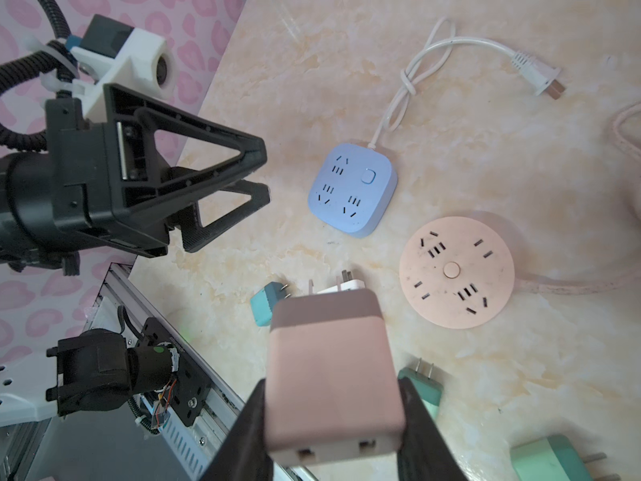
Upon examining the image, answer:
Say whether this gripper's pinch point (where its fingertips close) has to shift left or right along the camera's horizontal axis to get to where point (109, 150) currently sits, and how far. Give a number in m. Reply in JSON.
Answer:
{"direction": "left", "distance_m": 0.106}

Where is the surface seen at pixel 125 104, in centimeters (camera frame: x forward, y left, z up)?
(14.4, 10.1, 6.6)

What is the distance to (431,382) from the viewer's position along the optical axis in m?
0.256

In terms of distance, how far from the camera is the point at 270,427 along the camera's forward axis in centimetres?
7.3

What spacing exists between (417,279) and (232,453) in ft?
0.770

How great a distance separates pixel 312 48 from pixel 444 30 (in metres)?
0.217

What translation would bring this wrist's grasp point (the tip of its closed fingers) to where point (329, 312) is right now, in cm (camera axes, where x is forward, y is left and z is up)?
(0.0, 0.1, 2.7)

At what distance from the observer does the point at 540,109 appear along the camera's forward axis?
26.8cm

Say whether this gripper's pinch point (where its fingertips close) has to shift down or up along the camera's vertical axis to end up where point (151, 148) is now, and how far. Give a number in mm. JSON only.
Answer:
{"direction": "up", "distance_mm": 98}

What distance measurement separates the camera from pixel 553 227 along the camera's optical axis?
24.2cm

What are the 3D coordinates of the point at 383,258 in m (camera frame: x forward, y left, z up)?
(0.319, -0.076, -0.020)

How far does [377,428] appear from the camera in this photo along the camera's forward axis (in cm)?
7.0

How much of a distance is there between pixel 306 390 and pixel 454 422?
247 millimetres

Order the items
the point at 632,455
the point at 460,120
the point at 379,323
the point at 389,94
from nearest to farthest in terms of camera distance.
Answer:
the point at 379,323 → the point at 632,455 → the point at 460,120 → the point at 389,94

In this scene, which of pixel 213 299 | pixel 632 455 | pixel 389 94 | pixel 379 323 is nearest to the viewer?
pixel 379 323

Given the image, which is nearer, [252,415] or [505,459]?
[252,415]

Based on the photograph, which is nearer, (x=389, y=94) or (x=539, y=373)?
(x=539, y=373)

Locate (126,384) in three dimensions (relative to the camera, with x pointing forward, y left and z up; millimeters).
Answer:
(355, 248, -173)

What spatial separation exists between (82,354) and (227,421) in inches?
7.79

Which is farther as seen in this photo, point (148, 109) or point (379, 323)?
point (148, 109)

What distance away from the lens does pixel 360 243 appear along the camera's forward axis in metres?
0.339

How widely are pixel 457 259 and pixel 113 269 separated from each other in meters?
0.712

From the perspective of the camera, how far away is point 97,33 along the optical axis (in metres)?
0.165

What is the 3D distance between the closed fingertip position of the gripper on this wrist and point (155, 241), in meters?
0.143

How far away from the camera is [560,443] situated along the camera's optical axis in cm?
19.8

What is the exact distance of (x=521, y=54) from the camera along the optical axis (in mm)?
258

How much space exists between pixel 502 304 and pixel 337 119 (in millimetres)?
311
